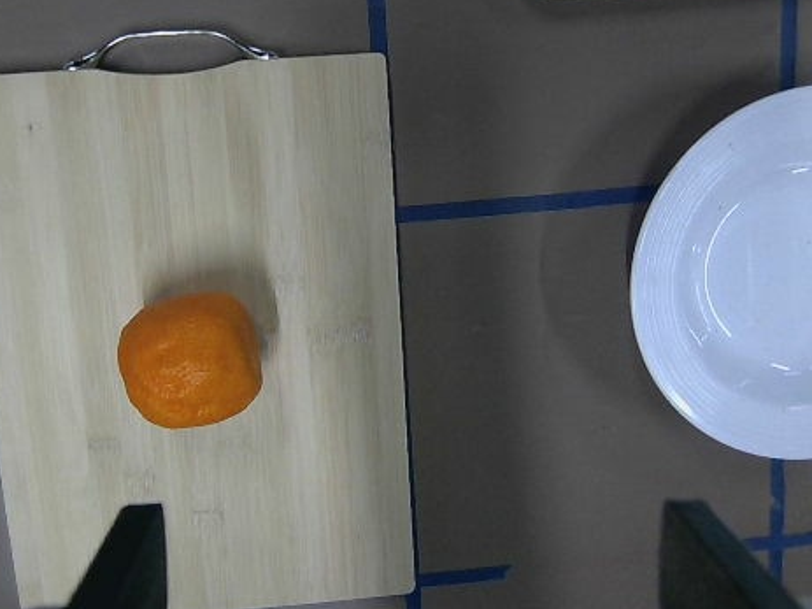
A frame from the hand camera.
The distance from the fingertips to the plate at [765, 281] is 16.2 inches.
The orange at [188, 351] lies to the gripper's left.
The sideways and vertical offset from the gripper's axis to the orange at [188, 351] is 3.6 inches to the left and 1.2 inches down.
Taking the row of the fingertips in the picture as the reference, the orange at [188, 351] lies above it.
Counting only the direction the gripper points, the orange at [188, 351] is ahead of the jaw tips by 9.8 inches.
